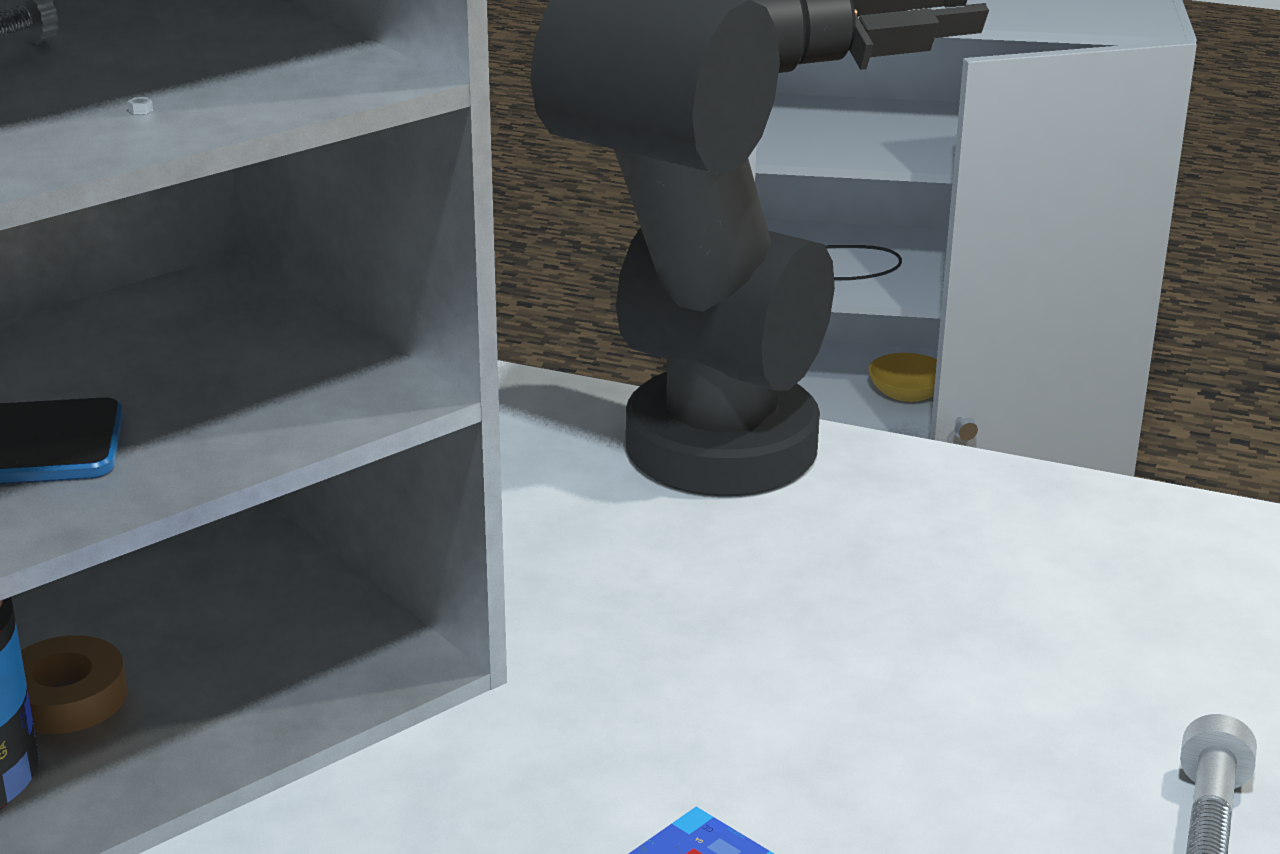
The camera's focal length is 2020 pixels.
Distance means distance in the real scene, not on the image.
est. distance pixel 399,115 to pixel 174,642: 37.5 centimeters
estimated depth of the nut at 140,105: 92.4 centimeters
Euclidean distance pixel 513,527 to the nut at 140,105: 44.8 centimeters
